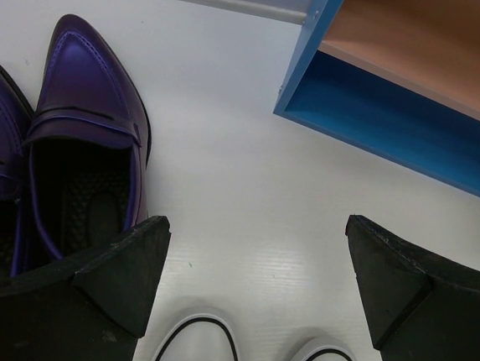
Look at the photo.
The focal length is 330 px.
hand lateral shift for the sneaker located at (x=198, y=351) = 5.8 centimetres left
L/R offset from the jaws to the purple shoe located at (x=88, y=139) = 14.7 centimetres left
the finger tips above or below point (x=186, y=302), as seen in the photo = above
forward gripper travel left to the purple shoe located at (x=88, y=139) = 12.1 centimetres
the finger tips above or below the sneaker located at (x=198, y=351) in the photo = above
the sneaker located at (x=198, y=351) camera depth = 28.7 centimetres
